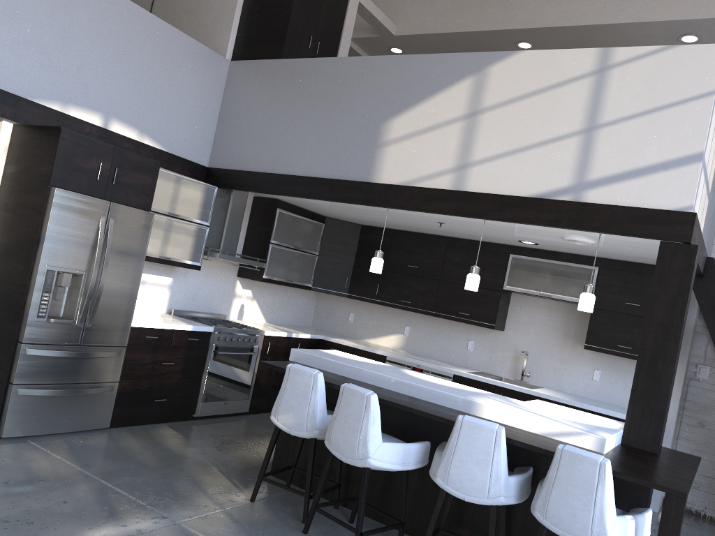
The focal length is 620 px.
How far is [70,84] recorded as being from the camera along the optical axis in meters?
4.90

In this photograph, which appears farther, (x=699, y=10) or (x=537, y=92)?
(x=699, y=10)

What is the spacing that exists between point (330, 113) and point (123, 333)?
256cm

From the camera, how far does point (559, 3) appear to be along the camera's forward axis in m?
6.49

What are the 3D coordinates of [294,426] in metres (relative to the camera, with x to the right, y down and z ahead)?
(-0.40, 0.95, 3.93)

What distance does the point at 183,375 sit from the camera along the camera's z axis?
18.1 ft

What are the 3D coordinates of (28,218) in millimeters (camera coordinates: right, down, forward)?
(-2299, -411, 4333)

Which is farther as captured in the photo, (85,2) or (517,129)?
(85,2)

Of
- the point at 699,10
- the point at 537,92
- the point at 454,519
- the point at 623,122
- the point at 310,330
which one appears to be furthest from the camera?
the point at 310,330

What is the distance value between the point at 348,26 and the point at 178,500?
514 cm

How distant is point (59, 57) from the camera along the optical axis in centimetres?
479

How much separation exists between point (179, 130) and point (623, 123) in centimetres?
387

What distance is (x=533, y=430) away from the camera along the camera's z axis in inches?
145

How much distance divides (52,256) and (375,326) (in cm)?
418

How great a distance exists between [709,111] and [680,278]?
1.08m

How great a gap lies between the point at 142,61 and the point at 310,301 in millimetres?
3681

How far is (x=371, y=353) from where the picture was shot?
271 inches

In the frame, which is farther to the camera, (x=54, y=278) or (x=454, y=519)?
(x=54, y=278)

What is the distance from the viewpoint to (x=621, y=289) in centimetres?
593

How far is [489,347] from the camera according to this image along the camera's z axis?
6875 millimetres

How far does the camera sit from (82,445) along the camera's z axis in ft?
14.6

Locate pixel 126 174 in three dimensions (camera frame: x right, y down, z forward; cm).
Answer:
(-177, -79, 474)

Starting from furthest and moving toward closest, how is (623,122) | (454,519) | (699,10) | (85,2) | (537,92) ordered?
(699,10)
(85,2)
(537,92)
(623,122)
(454,519)
